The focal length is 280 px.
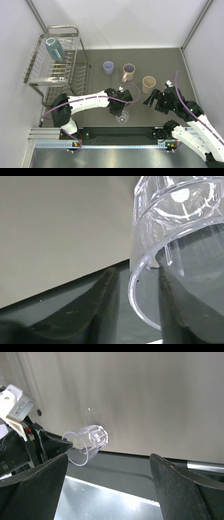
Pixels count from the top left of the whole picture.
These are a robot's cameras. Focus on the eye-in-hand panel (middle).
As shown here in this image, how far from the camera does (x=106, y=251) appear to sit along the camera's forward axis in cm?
23.4

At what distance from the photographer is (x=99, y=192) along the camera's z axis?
19.5 centimetres

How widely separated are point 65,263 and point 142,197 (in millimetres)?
103

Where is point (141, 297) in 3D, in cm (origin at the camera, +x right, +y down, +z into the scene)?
(1.5, 1.8, 14.0)

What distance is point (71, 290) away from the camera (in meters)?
0.267

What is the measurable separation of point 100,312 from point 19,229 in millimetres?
149

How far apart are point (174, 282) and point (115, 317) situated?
33mm

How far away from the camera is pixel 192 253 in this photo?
7.89 inches

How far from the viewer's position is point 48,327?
7.6 centimetres

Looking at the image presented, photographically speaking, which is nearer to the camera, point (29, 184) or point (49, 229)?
point (29, 184)

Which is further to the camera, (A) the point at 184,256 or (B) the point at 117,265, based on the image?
(B) the point at 117,265

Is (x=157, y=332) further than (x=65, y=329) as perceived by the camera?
Yes

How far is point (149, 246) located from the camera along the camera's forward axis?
0.118 m

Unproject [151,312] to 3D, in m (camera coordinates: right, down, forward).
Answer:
(0.021, 0.027, 0.146)

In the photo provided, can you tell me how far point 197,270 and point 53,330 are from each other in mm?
134

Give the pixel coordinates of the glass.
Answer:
[204,230]

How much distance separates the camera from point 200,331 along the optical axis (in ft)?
0.223

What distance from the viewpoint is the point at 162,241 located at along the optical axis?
0.113 metres
